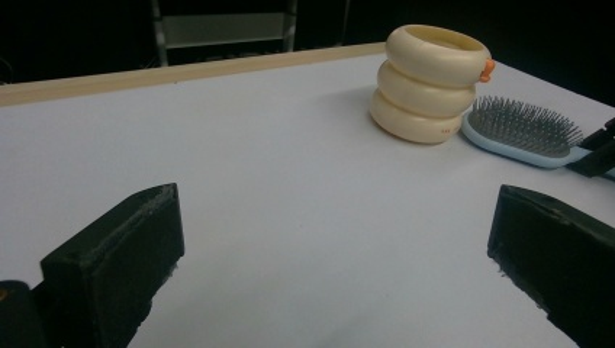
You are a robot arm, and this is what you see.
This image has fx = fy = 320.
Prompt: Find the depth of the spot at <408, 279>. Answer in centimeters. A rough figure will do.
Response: Somewhere near 20cm.

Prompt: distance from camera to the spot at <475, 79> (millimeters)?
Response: Looks like 289mm.

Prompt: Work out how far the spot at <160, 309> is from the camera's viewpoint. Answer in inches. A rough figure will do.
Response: The camera is 7in from the spot at <160, 309>.

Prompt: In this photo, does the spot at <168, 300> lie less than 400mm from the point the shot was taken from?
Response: Yep.

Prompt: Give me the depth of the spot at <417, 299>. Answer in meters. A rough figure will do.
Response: It's 0.19m away.

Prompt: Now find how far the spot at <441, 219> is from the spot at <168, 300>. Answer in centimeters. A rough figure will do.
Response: It's about 20cm.

